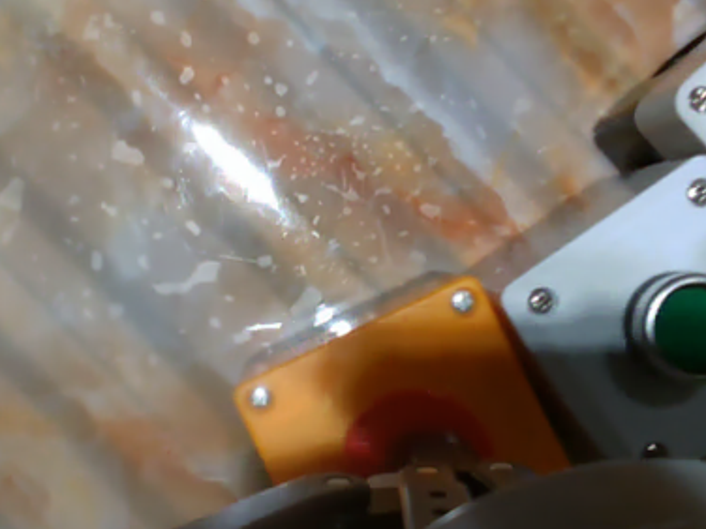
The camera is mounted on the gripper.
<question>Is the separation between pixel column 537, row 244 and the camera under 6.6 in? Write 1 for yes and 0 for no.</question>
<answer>0</answer>
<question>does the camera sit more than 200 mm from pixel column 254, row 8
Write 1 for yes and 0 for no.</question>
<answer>1</answer>
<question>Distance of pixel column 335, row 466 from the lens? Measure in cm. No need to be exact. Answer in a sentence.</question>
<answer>Measured from the camera, pixel column 335, row 466 is 24 cm away.</answer>
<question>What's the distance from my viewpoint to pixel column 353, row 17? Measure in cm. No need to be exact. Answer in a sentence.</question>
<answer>Pixel column 353, row 17 has a depth from the camera of 31 cm.</answer>
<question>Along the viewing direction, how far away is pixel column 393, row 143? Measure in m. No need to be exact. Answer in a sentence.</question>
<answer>The estimated depth of pixel column 393, row 143 from the camera is 0.31 m.</answer>
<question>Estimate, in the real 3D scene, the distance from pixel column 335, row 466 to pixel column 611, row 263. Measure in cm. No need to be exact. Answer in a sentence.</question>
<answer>The real-world distance between pixel column 335, row 466 and pixel column 611, row 263 is approximately 9 cm.</answer>
